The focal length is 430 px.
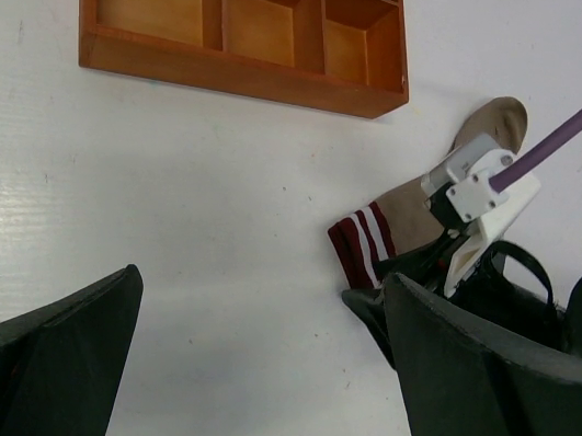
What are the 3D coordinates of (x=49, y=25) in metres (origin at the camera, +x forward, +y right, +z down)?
(0.283, -0.161, -0.129)

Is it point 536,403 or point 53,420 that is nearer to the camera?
point 536,403

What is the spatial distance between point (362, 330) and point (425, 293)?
0.909 ft

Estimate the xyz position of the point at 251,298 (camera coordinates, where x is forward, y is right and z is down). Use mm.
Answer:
(335, -31, 63)

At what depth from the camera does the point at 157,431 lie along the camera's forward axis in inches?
11.34

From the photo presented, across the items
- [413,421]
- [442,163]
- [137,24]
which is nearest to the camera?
[413,421]

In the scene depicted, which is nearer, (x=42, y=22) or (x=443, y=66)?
(x=42, y=22)

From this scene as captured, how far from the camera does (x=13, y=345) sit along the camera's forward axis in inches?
3.08

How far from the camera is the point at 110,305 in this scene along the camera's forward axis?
12.0 centimetres

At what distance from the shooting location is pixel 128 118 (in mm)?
302

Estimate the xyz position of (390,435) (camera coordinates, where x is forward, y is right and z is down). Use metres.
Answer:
(0.389, 0.092, 0.200)

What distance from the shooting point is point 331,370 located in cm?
36.5

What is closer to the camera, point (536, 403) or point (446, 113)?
point (536, 403)

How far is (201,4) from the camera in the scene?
334mm

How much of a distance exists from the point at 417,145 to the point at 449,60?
0.393 feet

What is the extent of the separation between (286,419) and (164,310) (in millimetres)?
134

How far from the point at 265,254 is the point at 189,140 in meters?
0.107

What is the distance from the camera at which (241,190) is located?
34.0cm

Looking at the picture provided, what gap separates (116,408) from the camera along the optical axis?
277 millimetres

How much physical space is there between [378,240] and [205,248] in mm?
167

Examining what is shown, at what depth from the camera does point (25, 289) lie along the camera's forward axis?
25.8 centimetres

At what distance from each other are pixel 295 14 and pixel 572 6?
1.658ft

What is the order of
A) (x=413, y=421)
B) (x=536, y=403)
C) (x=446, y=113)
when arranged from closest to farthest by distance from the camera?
(x=536, y=403) → (x=413, y=421) → (x=446, y=113)
